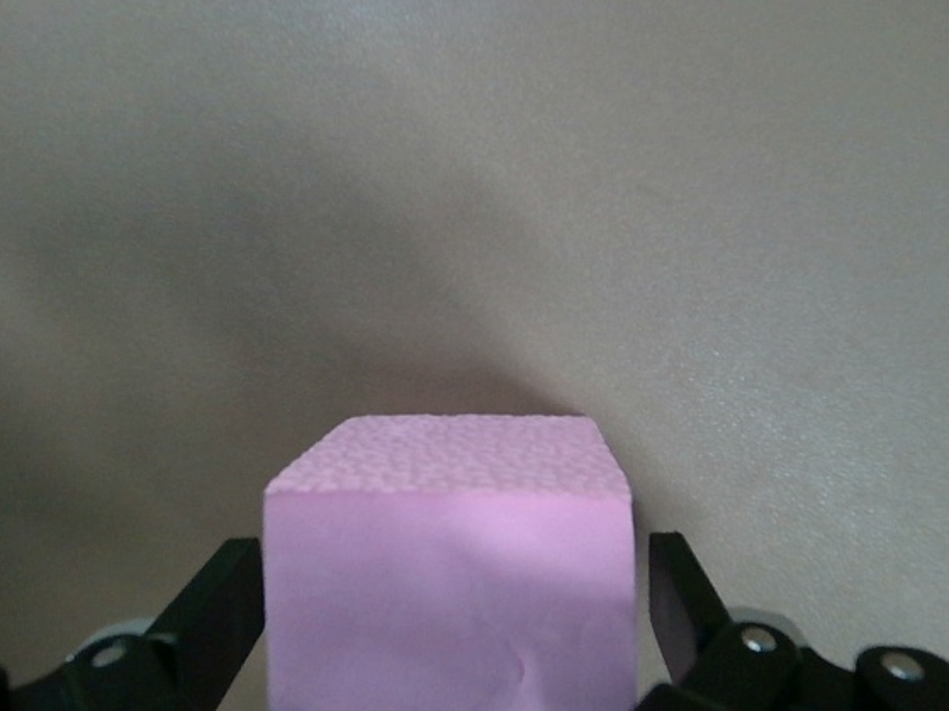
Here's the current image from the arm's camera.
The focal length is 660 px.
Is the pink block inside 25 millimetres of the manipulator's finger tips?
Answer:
nope
